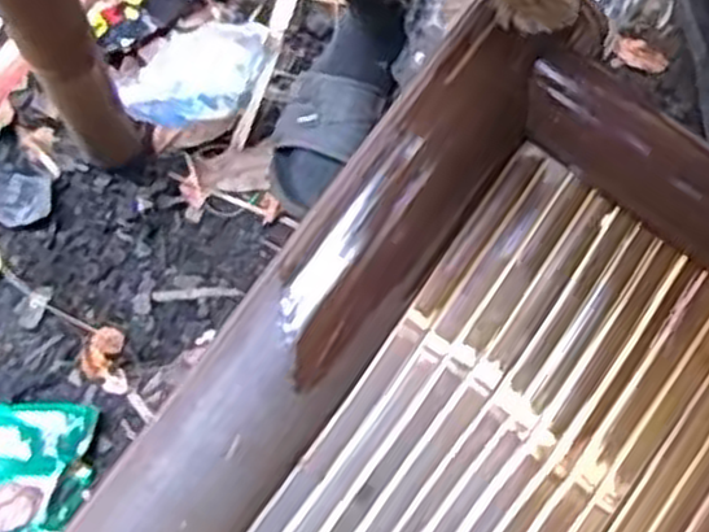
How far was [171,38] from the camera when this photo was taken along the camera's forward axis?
1002 mm

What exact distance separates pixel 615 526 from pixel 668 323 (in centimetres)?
11.8

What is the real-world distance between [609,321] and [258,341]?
201 millimetres

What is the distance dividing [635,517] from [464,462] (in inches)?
3.97

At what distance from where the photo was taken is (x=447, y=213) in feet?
1.92

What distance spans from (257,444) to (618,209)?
0.25m

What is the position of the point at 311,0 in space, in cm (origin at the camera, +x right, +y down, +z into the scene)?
(-4.3, -27.1, 102.9)

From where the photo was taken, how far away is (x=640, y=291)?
0.58 metres

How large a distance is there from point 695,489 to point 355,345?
21.0 cm

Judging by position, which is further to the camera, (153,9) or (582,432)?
(153,9)

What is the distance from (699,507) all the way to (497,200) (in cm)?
21.0

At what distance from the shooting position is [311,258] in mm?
567

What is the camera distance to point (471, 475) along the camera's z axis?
0.56 metres

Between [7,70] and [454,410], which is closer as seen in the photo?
[454,410]

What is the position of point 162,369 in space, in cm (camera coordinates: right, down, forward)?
(-17.7, 9.5, 96.4)

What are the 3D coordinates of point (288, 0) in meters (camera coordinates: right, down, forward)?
(-0.065, -0.263, 1.002)

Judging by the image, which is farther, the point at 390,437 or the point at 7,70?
the point at 7,70

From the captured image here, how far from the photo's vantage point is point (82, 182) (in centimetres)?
98.3

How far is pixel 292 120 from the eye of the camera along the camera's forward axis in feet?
3.12

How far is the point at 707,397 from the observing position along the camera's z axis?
1.888 feet

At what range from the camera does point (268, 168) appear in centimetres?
100.0
